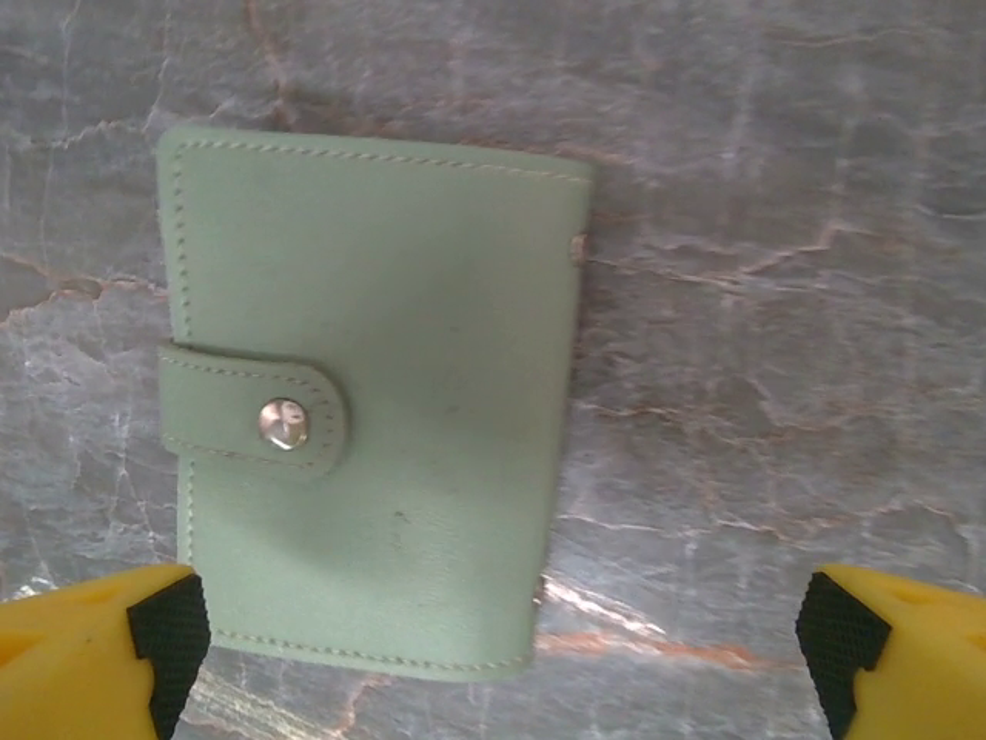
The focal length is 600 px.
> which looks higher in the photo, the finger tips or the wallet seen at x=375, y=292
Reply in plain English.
In the photo, the wallet seen at x=375, y=292 appears higher than the finger tips.
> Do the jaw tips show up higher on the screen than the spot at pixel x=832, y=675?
Yes.
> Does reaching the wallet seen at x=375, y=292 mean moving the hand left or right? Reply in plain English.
From the hand's current position, the wallet seen at x=375, y=292 is to the left.
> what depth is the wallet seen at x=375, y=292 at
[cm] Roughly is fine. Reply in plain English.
Judging by eye, the wallet seen at x=375, y=292 is 11 cm from the camera.
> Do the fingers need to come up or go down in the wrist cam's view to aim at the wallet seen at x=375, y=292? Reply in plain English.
To face the wallet seen at x=375, y=292 head-on, the arm should shift in its camera frame up.
